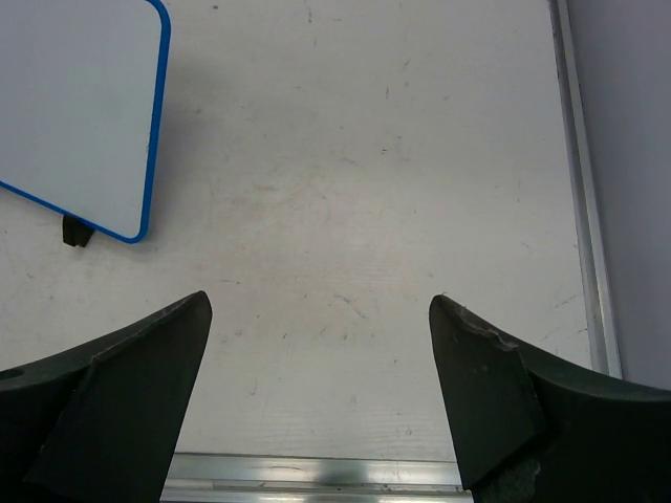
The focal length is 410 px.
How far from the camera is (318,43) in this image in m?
0.463

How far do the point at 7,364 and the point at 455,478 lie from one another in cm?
43.1

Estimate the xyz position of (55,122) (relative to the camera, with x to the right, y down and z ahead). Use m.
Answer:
(-0.248, -0.120, 0.358)

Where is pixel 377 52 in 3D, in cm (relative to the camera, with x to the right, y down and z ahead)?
(4.7, -23.0, 45.9)

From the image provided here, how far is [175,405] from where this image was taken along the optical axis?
0.121m

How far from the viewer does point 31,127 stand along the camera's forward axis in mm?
367

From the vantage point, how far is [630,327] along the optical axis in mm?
388

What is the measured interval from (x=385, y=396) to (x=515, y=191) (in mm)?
243

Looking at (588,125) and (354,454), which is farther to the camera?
(588,125)

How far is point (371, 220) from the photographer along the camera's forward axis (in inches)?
16.29

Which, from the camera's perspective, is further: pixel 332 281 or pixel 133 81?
pixel 332 281

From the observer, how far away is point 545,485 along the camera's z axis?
7.5 centimetres

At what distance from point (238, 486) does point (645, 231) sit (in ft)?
1.464

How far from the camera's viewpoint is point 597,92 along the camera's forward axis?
1.481 feet

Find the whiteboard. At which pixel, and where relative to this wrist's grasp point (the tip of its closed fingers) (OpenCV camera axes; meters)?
(73, 110), offset (-0.219, -0.143, 0.199)

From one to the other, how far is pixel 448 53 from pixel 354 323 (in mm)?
317

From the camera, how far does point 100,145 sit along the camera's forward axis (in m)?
0.356

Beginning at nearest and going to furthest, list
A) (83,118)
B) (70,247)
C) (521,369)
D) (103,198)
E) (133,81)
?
1. (521,369)
2. (133,81)
3. (83,118)
4. (103,198)
5. (70,247)

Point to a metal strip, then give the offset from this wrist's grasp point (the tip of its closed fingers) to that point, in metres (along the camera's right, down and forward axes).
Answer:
(583,210), offset (0.261, -0.065, 0.269)
